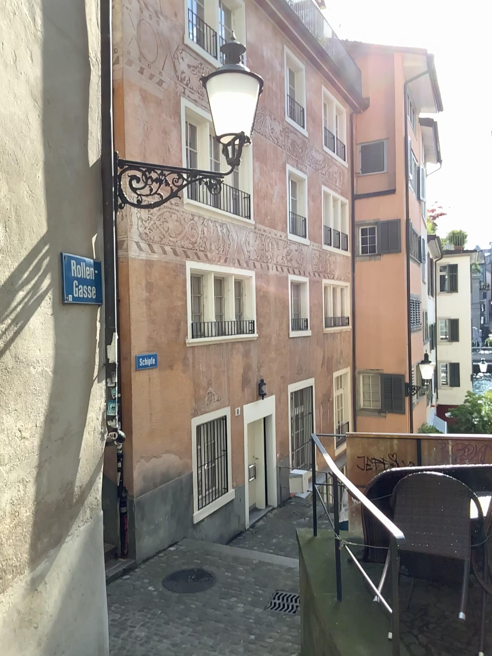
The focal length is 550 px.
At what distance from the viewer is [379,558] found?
409cm

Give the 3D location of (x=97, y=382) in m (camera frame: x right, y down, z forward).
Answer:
(-1.03, 0.38, 3.75)

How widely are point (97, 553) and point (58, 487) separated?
793mm

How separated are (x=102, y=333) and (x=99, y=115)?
148cm

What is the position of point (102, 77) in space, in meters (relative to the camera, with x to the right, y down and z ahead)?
(-0.98, -1.68, 3.69)

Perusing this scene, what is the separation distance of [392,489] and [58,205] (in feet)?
8.84

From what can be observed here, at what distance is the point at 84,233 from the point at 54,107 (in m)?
0.78

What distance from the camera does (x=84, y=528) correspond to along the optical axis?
3623 mm

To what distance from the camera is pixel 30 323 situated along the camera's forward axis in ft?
9.58

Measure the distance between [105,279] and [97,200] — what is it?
55cm

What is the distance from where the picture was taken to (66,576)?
3.37 metres

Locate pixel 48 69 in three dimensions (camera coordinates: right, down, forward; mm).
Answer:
(-1145, -1483, 3154)

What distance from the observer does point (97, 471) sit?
377 cm

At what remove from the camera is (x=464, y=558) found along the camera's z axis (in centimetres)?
306

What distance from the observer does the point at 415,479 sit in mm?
3379

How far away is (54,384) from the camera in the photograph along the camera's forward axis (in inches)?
125

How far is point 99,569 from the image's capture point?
3.82m

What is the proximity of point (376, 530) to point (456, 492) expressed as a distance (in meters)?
1.15
